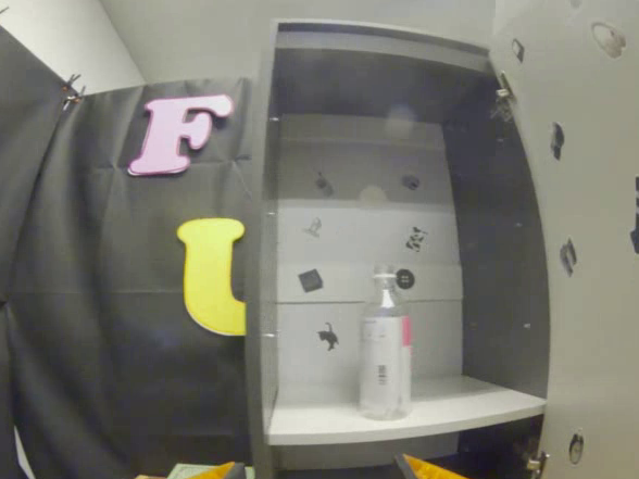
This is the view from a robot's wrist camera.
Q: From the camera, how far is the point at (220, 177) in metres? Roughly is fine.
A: 0.95 m from the camera.
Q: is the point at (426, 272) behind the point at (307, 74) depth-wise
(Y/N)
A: Y
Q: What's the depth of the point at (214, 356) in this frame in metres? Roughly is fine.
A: The point at (214, 356) sits about 0.78 m away.
